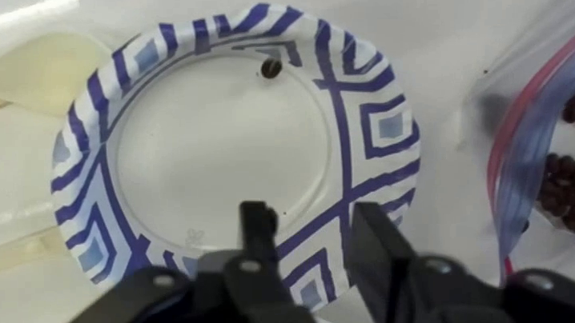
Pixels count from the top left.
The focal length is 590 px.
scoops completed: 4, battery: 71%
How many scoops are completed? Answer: 4 scoops
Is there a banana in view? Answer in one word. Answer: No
Find which of the point at (206, 146) and the spot at pixel (480, 195) lies farther from the camera. Answer: spot at pixel (480, 195)
What's the z-distance of the spot at pixel (87, 291) from the camera in cm? Answer: 28.4
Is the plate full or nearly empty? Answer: Nearly empty
Looking at this photo, is the spot at pixel (259, 229) or the spot at pixel (44, 142) farther from where the picture was taken? Answer: spot at pixel (44, 142)
Depth order question: does the spot at pixel (444, 17) come after the spoon at (38, 74) going away from the camera? Answer: Yep.
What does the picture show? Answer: A black gripper hovers over a blue-and-white patterned paper plate on a pale surface, with a plastic bag of small dark pieces to the right.
